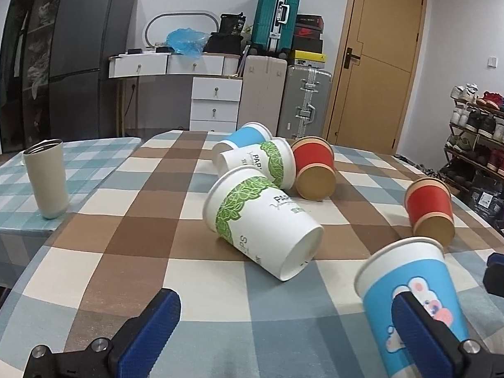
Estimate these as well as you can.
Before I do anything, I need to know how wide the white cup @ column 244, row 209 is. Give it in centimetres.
~6.5 cm
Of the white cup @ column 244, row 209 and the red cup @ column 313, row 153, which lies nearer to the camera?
The white cup
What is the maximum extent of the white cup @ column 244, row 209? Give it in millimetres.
~115 mm
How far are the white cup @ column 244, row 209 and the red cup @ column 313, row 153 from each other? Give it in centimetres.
~20.3 cm
